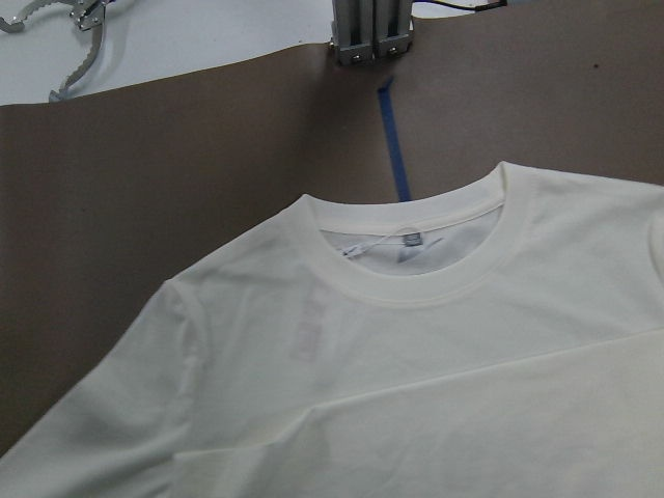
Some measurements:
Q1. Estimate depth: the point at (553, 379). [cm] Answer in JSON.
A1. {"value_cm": 35.4}

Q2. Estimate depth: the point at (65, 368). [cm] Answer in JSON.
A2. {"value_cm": 38.8}

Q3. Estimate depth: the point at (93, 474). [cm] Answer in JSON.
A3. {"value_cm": 36.4}

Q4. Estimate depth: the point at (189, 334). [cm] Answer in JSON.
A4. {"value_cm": 38.5}

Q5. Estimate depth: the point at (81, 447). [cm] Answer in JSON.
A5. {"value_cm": 37.0}

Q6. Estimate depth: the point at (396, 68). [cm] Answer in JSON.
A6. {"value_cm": 43.1}

